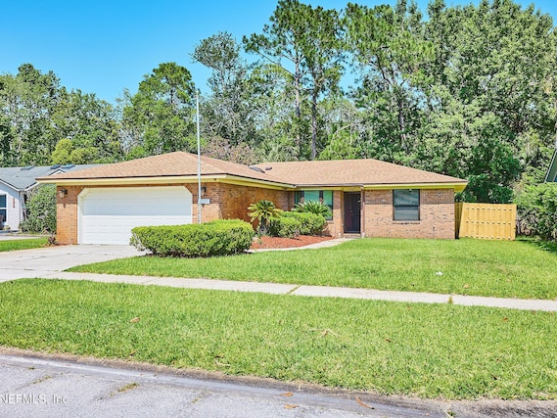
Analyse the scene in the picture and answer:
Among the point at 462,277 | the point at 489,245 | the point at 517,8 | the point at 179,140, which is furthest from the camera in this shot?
the point at 179,140

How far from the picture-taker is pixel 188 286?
28.0ft

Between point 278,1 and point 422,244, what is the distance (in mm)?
22758

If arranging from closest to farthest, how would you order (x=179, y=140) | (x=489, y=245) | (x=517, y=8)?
(x=489, y=245)
(x=517, y=8)
(x=179, y=140)

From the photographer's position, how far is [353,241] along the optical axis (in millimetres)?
18131

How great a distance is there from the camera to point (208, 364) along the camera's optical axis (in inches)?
174

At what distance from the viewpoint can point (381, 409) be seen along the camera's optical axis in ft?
11.9

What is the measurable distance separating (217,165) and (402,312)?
493 inches

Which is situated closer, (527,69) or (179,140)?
(527,69)

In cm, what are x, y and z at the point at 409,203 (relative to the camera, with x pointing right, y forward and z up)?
(582, 2029, 26)

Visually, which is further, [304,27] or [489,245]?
[304,27]

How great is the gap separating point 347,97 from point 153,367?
3126 centimetres

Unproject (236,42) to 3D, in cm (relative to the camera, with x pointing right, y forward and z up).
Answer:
(-405, 4367, 1597)

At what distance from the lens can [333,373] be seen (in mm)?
4158

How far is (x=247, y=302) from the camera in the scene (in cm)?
699

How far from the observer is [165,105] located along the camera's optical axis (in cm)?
4110

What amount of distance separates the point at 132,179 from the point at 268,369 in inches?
528

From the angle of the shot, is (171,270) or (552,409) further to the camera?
(171,270)

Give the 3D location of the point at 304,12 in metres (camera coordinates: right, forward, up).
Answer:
(1.83, 31.71, 13.69)

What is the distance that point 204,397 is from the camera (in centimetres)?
385

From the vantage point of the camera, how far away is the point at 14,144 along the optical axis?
45.5 m

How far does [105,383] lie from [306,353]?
6.36 feet

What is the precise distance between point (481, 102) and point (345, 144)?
29.0ft
